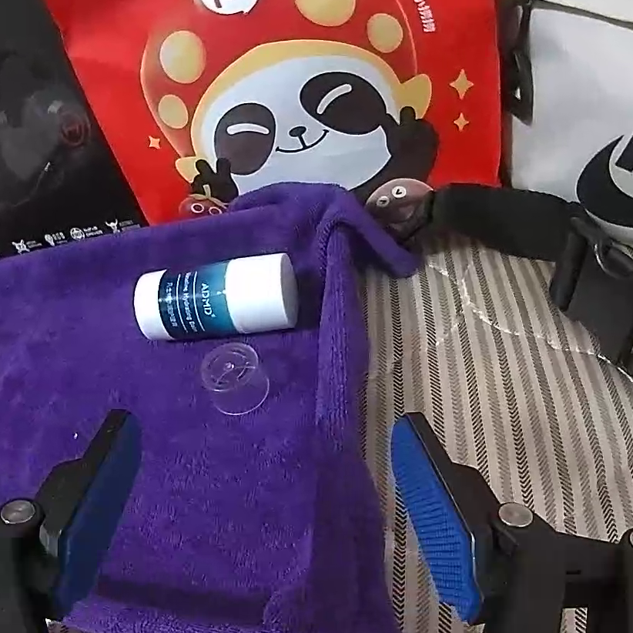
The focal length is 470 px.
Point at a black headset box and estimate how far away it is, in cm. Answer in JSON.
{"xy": [3, 112], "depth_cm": 26.9}
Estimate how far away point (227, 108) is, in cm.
23.4
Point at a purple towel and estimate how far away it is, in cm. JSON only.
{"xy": [180, 467], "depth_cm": 18.7}
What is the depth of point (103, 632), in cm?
11.4
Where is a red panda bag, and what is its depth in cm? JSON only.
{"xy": [257, 5], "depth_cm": 19.7}
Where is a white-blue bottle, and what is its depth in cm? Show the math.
Position in the image: (215, 296)
Edges: (133, 312), (297, 289)
Size in the image = sqrt((297 - 133)^2 + (312 - 289)^2) = 166 px
Real size ≈ 8.0 cm
Distance from the camera = focal length * real size / size in the image = 470 * 8.0 / 166 = 22.7 cm
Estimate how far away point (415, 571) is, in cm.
13.6
